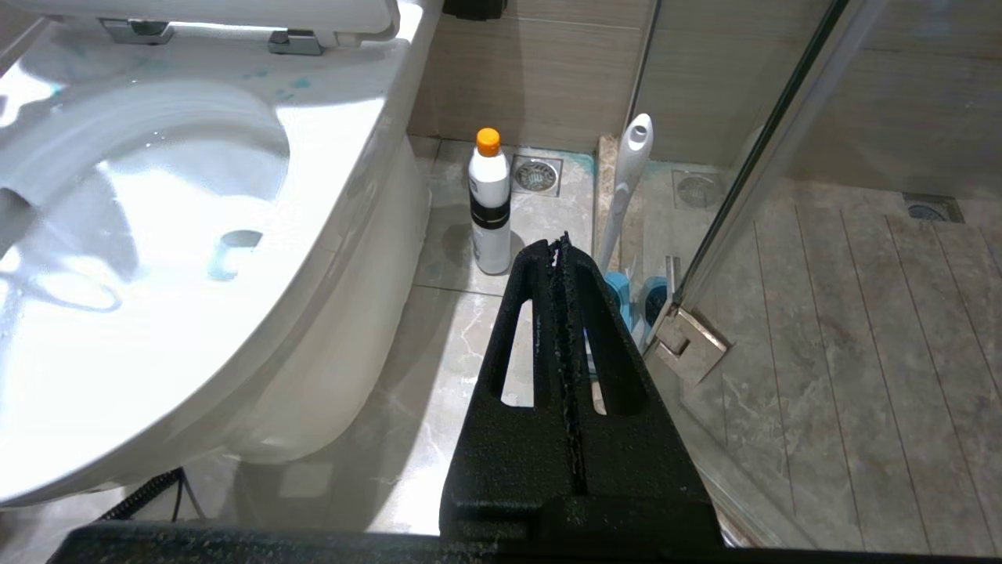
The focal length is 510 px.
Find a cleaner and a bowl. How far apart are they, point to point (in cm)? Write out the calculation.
Cleaner: pixel (491, 204), depth ≈ 74.8 cm
Bowl: pixel (156, 259), depth ≈ 60.4 cm
Difference across the image ≈ 40.8 cm
Depth difference = 74.8 - 60.4 = 14.4 cm
Total distance = √(difference across the image² + depth difference²) = √(40.8² + 14.4²) = 43.3 cm
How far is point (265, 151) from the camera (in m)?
0.592
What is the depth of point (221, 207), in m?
0.644
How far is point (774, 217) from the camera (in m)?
0.343
